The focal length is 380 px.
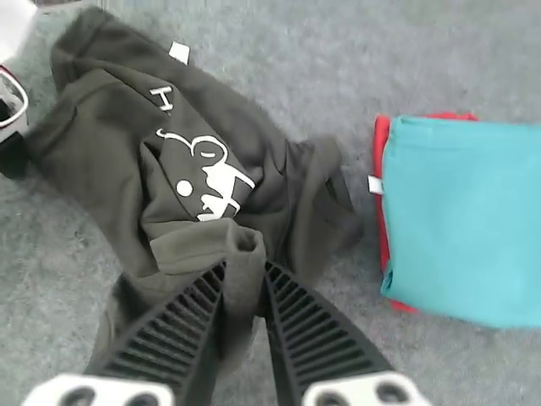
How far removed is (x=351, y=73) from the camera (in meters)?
0.355

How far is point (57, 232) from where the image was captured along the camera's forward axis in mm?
280

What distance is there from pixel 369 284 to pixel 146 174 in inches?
7.90

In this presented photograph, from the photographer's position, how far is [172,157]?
0.860ft

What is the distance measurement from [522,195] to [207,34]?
0.988 feet

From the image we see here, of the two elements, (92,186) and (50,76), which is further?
(50,76)

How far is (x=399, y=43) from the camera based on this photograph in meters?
0.372

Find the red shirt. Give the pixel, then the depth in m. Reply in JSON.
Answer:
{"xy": [381, 211], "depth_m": 0.322}

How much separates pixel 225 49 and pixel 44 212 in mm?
195

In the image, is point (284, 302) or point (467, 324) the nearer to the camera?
point (284, 302)

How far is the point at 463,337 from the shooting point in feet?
1.102

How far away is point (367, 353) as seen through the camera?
0.089 meters

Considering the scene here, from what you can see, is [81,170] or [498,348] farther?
[498,348]

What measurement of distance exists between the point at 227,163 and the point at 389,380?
0.686 ft

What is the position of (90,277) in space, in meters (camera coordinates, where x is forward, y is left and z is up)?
(0.280, 0.138, -0.055)

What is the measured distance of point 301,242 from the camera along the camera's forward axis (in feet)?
0.966

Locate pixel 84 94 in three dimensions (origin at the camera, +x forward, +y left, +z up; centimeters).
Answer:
(25.8, 13.1, 7.4)

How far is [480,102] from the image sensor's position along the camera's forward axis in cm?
38.1
